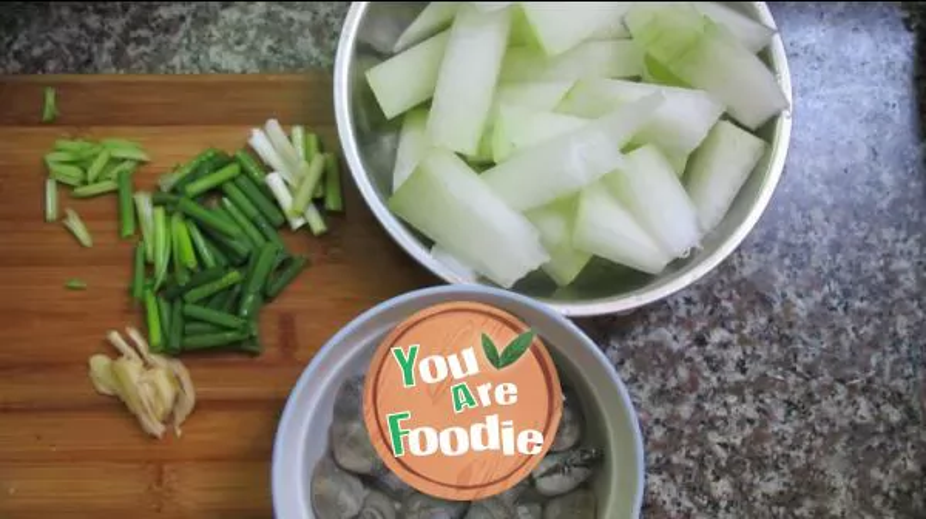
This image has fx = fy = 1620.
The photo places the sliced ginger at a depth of 75.9 cm.
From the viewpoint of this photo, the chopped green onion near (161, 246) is 78.6 cm away.
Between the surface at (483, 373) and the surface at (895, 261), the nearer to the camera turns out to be the surface at (483, 373).
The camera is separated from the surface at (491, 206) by 75.9 cm.
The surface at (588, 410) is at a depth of 70.9 cm.
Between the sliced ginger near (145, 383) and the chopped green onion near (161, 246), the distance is 7.0 cm.
